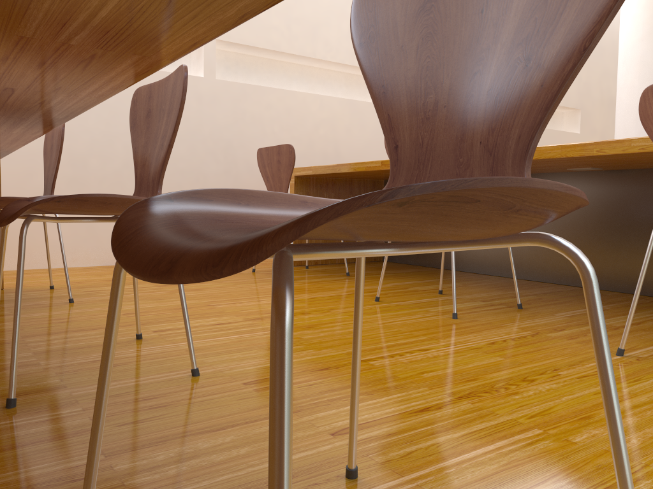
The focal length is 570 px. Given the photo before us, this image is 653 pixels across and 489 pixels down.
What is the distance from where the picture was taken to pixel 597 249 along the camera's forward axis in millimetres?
2655

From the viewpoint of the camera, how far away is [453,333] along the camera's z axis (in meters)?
1.70

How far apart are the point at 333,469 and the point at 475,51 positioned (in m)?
0.59

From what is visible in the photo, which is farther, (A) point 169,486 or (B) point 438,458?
(B) point 438,458

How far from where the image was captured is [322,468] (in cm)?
82

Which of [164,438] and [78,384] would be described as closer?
[164,438]

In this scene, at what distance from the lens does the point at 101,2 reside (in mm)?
504

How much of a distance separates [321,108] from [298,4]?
29.4 inches

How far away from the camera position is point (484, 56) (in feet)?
1.83

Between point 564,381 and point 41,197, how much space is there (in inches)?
51.3

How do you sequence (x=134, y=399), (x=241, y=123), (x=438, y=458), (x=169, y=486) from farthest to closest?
(x=241, y=123)
(x=134, y=399)
(x=438, y=458)
(x=169, y=486)

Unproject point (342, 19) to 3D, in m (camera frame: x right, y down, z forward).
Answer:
(0.12, -1.71, 4.30)

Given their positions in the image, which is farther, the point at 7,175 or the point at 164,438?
the point at 7,175

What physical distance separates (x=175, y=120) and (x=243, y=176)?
2692mm

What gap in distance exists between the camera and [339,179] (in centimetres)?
366

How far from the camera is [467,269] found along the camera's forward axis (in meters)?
3.30

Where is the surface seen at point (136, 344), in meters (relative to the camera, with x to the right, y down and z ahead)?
(-0.51, 0.27, 1.52)

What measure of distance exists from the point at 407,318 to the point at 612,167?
1244 millimetres

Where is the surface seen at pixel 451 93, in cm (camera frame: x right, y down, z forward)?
(13, -16, 59)

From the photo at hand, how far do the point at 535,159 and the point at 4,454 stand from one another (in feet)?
6.15

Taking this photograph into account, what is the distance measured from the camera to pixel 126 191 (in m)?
3.46

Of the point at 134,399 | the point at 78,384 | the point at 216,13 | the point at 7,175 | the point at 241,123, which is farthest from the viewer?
the point at 241,123

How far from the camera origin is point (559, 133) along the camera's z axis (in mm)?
6005
